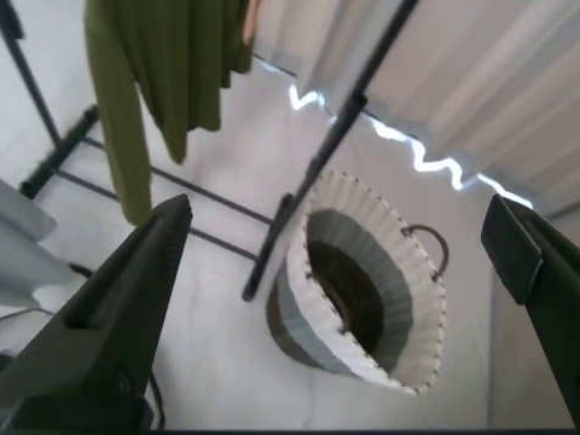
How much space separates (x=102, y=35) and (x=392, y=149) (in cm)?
136.5

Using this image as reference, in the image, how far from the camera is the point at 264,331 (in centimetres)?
122.2

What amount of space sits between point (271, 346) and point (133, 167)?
2.410 ft

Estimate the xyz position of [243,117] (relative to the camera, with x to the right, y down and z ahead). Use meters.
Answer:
(-0.179, -0.389, 1.534)

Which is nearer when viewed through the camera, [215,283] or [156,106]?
[156,106]

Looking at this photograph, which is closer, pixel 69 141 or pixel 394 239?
pixel 394 239

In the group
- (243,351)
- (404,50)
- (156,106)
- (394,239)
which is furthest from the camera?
(404,50)

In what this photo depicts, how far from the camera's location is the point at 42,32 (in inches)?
57.18

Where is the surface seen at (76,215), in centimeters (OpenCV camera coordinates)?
(-65.0, -0.6, 121.9)

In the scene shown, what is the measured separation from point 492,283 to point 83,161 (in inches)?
62.41

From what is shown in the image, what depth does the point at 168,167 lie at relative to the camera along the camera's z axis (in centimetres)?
136.8

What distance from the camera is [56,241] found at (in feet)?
3.84

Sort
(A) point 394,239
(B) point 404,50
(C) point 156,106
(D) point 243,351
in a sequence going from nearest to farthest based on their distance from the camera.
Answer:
(C) point 156,106, (A) point 394,239, (D) point 243,351, (B) point 404,50

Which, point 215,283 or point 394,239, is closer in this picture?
point 394,239

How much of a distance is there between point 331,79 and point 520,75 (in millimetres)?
666

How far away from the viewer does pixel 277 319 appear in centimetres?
111.0

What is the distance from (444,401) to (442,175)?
924 mm

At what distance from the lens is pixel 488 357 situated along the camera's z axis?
140.5cm

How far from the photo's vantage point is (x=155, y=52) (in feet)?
2.02

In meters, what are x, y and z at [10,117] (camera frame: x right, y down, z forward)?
(-0.903, -0.323, 1.294)

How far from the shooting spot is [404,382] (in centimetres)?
87.7

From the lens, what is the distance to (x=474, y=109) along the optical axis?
1.40 m

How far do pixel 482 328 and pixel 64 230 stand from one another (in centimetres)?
148.3
